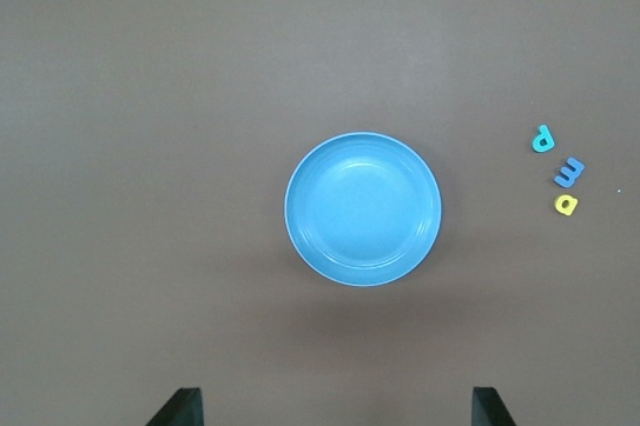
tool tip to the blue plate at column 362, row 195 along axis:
43.8 cm
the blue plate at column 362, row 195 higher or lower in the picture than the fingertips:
higher
